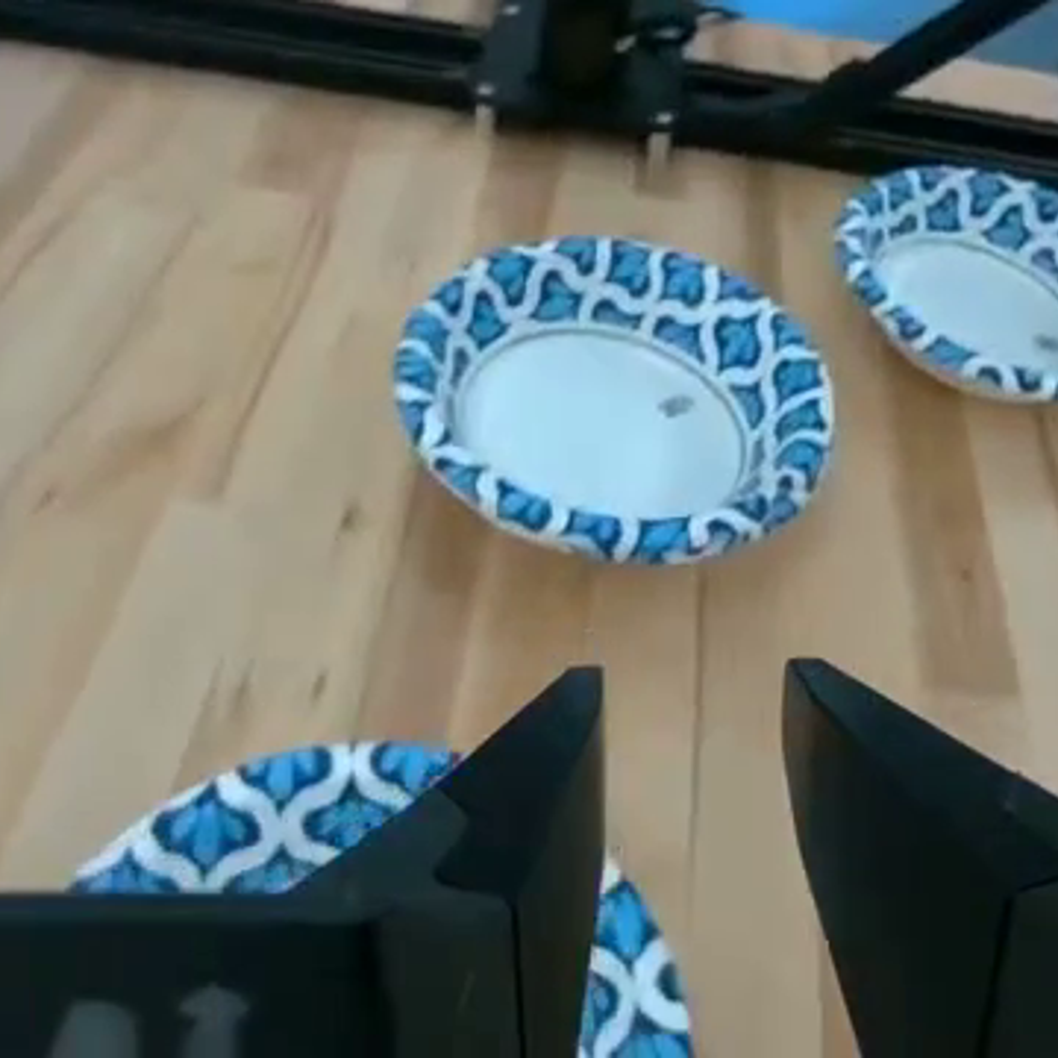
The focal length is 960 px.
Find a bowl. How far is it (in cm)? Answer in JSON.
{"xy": [609, 383], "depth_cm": 44.2}
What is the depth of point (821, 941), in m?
0.31
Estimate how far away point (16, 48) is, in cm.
56.7
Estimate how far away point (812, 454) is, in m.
0.38
